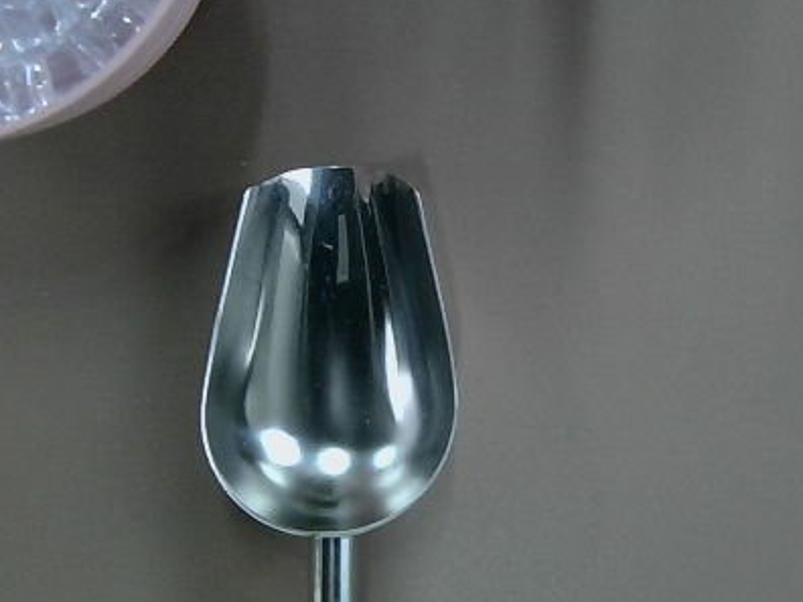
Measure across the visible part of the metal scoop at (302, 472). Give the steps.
Real span ≈ 8.1 cm
Endpoints: (209, 456), (421, 494)
Apparent span = √((421 − 209)² + (494 − 456)²) = 215 px
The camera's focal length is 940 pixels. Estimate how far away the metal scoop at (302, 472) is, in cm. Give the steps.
Distance = focal length × real span ÷ apparent span = 940 × 8.1 ÷ 215 = 35.4 cm
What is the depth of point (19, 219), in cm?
38.9
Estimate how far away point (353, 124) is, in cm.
39.0
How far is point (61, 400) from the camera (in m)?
0.39
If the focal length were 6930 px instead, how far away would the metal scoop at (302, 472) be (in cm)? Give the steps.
Distance = focal length × real span ÷ apparent span = 6930 × 8.1 ÷ 215 = 261.1 cm
